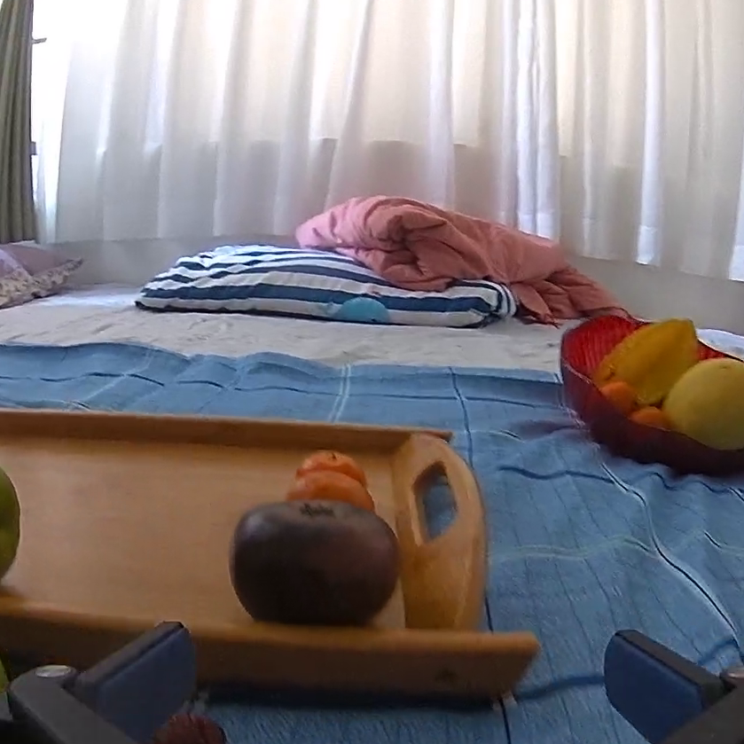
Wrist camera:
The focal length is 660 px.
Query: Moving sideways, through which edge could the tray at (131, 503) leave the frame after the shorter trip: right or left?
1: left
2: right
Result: 1
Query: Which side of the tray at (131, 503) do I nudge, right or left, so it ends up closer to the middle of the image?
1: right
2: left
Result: 2
